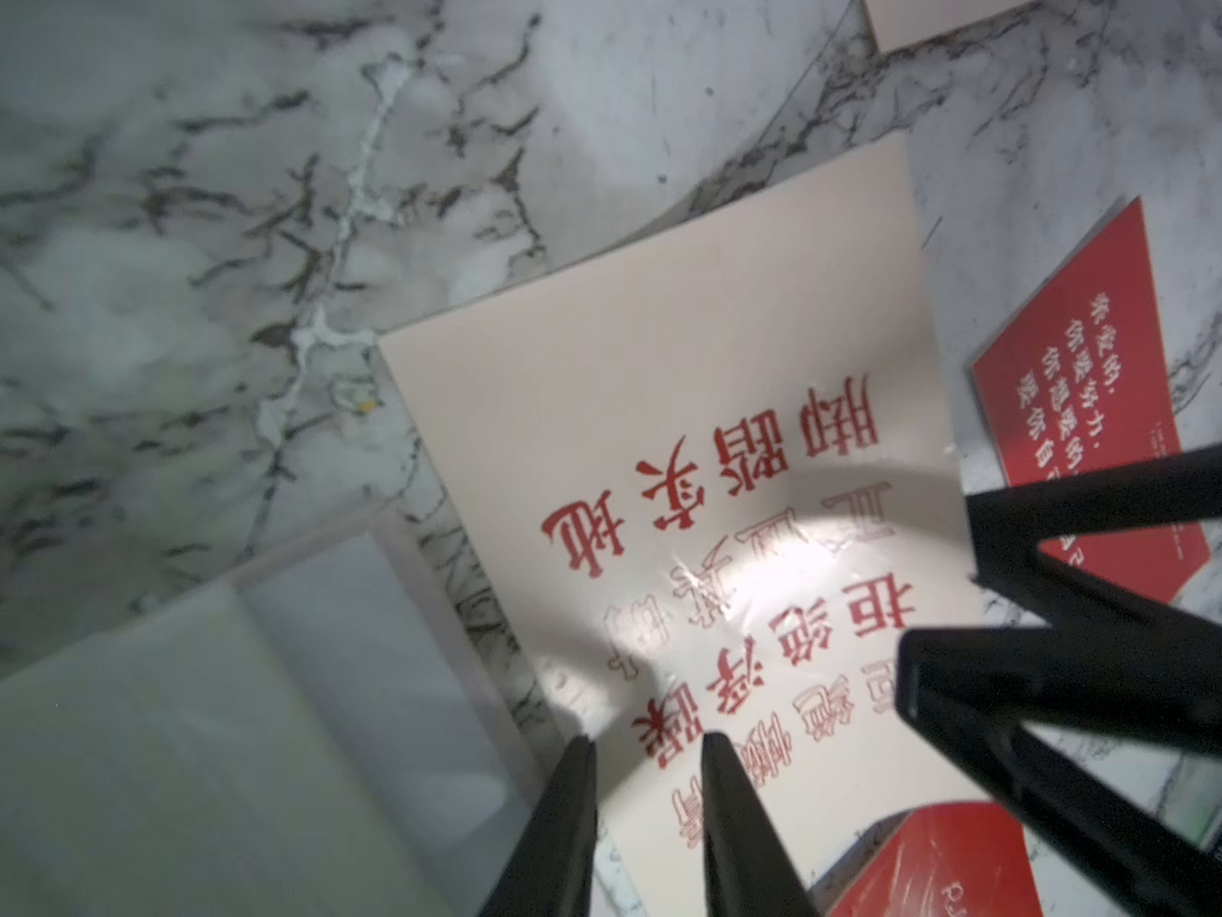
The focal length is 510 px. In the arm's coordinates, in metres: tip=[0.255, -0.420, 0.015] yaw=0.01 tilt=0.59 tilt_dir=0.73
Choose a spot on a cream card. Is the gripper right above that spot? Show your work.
Cream card: pixel (683, 398)
Spot straight below the gripper: (640, 757)
Error right in the image ≈ 0.009 m
Error up in the image ≈ 0.062 m
Image right, in the arm's axes = (cos(yaw), sin(yaw)) = (cos(0.01), sin(0.01)) = (1.000, 0.010)
Image up, in the arm's axes = (-sin(yaw), cos(yaw)) = (-0.010, 1.000)
Move = error right × image right + error up × image up = 0.009 × (1.000, 0.010) + 0.062 × (-0.010, 1.000) = (0.008, 0.062) m
Target = tip + move = (0.255, -0.420) + (0.008, 0.062) = (0.263, -0.358) m
Distance to move = √(0.008² + 0.062²) = 0.063 m
Lined up (within 0.02 m)? 0.063 ≥ 0.02, so no
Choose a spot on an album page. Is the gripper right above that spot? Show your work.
Album page: pixel (127, 715)
Spot straight below the gripper: (640, 757)
Error right in the image ≈ -0.068 m
Error up in the image ≈ 0.027 m
Image right, in the arm's axes = (cos(yaw), sin(yaw)) = (cos(0.01), sin(0.01)) = (1.000, 0.010)
Image up, in the arm's axes = (-sin(yaw), cos(yaw)) = (-0.010, 1.000)
Move = error right × image right + error up × image up = -0.068 × (1.000, 0.010) + 0.027 × (-0.010, 1.000) = (-0.068, 0.026) m
Target = tip + move = (0.255, -0.420) + (-0.068, 0.026) = (0.187, -0.394) m
Distance to move = √((-0.068)² + 0.026²) = 0.073 m
Lined up (within 0.02 m)? 0.073 ≥ 0.02, so no
